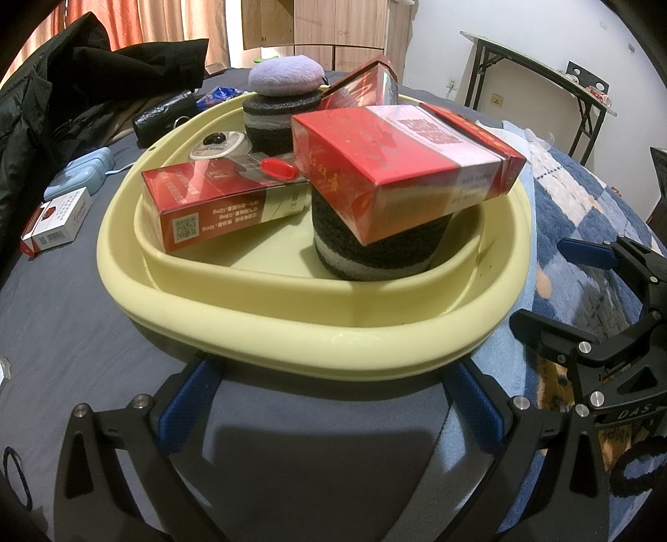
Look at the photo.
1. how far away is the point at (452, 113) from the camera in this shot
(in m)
0.101 metres
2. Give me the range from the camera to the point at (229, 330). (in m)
0.075 metres
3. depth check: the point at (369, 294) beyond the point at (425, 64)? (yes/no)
no
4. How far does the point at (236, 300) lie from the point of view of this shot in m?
0.102 metres
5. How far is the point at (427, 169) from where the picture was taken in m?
0.065 metres
